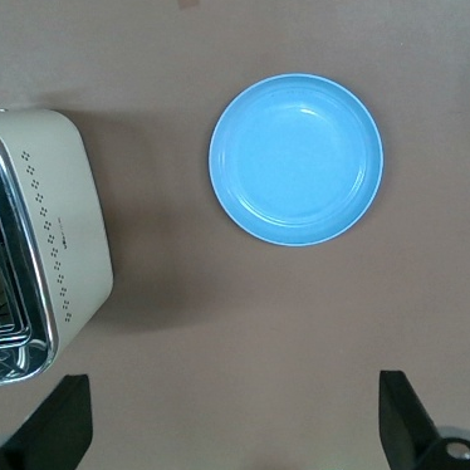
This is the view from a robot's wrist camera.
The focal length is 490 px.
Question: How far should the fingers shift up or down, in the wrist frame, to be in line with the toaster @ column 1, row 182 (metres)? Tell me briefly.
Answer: Shift 0.053 meters up to line up.

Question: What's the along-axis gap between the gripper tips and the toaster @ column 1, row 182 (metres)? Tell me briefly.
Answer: Approximately 0.248 meters.

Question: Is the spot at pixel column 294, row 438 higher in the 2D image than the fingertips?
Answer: No.

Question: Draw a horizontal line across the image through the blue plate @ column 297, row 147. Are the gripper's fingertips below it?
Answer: Yes.

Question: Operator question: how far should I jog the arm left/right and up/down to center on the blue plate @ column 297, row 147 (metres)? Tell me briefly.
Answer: Just 0.042 meters right and 0.085 meters up.

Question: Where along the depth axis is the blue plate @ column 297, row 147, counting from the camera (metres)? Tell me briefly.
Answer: It's 0.571 meters away.

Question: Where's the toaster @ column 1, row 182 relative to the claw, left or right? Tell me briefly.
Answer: left

